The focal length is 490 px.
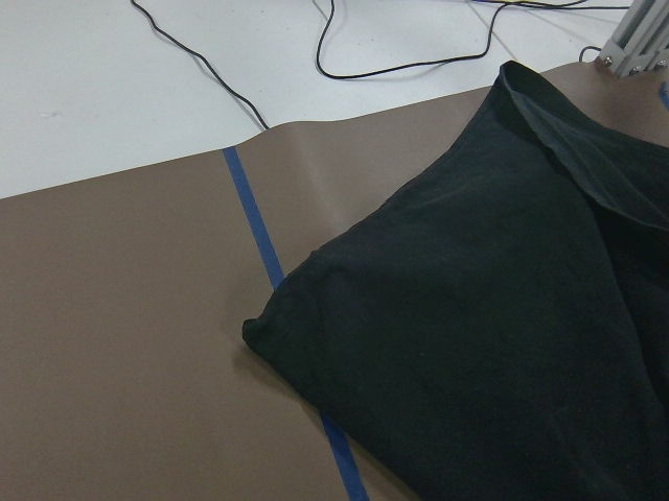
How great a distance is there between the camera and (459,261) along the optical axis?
1.100 feet

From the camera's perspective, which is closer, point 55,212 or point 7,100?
point 55,212

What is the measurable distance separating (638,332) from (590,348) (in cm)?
4.2

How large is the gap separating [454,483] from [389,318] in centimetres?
10.0

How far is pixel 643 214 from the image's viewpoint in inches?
14.85

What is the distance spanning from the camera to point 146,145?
0.517 metres

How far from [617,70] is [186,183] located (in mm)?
408

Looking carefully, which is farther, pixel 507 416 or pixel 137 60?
pixel 137 60

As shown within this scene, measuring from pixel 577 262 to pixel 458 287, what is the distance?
9.4 cm

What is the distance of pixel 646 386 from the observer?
30.3 cm

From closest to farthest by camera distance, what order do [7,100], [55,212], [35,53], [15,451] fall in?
1. [15,451]
2. [55,212]
3. [7,100]
4. [35,53]

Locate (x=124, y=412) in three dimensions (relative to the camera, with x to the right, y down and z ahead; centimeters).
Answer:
(-12.1, 9.2, 28.1)

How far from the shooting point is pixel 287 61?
60.3 centimetres

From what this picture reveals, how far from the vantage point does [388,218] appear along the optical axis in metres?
0.344

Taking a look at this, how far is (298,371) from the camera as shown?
29.2 centimetres

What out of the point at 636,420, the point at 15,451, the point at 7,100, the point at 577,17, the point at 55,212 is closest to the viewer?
the point at 15,451

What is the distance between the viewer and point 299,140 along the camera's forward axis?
1.288ft

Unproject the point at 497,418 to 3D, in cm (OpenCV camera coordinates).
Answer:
(9.8, 9.9, 29.3)

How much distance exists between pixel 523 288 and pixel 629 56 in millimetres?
268

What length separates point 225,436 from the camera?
0.914 ft

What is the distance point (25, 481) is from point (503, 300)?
30.2 cm

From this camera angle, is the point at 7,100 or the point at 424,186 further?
the point at 7,100

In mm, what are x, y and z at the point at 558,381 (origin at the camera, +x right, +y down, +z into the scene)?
(138, 79, 300)
